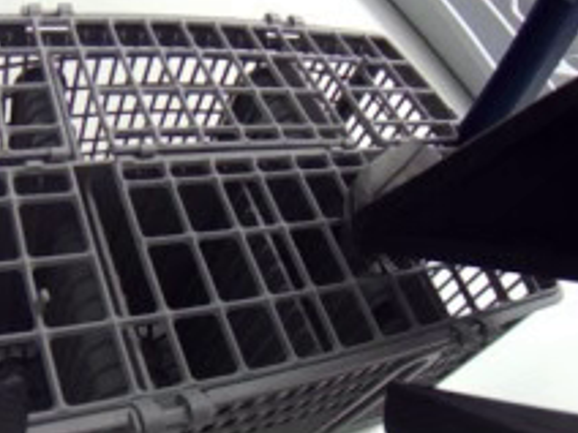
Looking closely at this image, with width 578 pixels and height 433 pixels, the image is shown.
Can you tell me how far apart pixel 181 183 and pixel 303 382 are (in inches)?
2.53

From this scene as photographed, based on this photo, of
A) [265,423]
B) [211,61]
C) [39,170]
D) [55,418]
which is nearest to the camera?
[55,418]

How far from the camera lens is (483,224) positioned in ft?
0.491

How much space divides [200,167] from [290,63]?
7.4 centimetres

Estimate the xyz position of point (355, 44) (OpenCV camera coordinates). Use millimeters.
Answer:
(31, -76, 266)

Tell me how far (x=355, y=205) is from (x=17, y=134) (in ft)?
0.344

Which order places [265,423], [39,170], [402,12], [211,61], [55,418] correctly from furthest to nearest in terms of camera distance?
[402,12], [211,61], [265,423], [39,170], [55,418]

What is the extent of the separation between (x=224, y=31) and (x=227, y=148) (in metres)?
0.066

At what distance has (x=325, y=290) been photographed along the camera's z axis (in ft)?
0.568

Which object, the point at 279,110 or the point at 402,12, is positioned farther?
the point at 402,12

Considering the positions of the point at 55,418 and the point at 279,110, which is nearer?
the point at 55,418

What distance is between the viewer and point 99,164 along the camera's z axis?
161mm

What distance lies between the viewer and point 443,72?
21.77 inches

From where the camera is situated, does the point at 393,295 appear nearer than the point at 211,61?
Yes

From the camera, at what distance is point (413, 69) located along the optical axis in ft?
0.880

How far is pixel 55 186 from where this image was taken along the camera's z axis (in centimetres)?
15.7

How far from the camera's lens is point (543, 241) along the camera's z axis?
140 millimetres

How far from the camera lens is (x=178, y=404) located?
5.21 inches

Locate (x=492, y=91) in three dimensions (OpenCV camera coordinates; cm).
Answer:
(7.9, -4.8, 22.7)

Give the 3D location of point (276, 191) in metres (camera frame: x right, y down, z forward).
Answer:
(-0.004, -0.008, 0.190)

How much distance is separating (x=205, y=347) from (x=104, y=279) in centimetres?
3.3

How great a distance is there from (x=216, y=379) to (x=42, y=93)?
0.105 meters

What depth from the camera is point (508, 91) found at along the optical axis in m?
0.218
